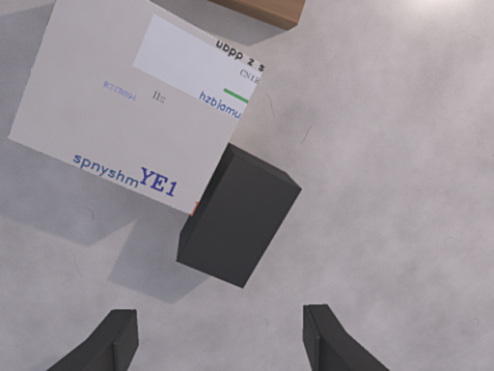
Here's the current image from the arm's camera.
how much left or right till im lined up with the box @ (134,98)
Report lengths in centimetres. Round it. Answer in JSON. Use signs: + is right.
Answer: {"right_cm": -5}
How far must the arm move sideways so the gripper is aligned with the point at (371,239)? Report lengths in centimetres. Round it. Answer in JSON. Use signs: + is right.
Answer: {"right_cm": 13}
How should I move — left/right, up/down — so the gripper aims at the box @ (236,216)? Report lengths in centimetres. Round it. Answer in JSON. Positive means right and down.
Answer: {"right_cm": 1, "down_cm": -3}
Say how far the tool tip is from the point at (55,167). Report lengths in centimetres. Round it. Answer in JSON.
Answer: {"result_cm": 17}
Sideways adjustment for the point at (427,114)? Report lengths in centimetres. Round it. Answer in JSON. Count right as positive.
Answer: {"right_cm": 16}
